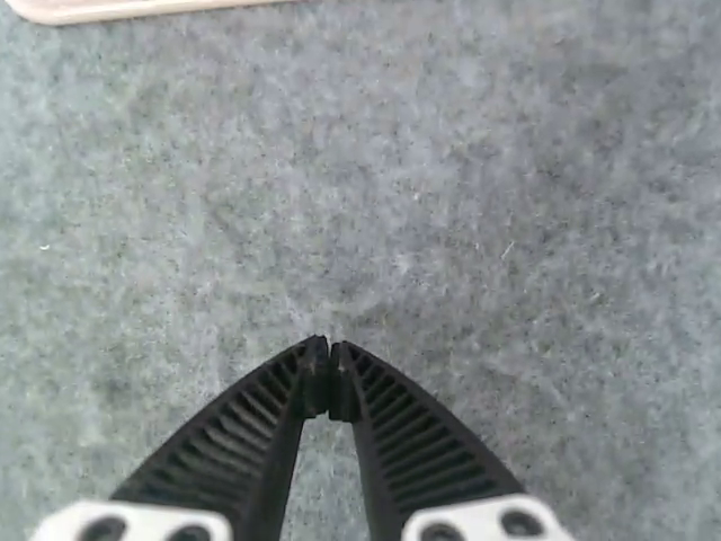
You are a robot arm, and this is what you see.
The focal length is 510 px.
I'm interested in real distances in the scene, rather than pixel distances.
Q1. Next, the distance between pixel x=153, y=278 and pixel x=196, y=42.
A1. 7.0 cm

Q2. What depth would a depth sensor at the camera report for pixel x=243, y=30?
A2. 14.8 cm

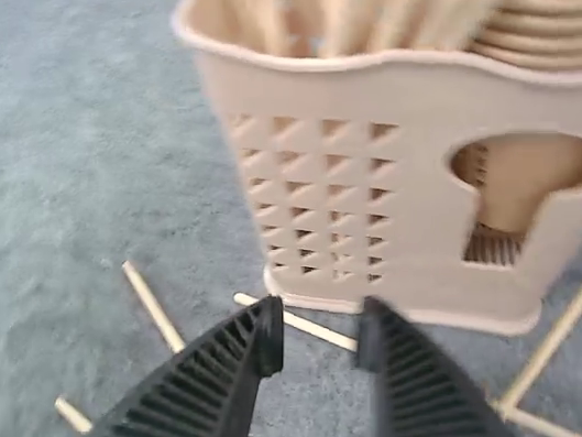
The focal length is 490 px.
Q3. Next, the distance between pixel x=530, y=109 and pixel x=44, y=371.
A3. 24.8 cm

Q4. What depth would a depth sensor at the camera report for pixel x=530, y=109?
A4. 13.2 cm

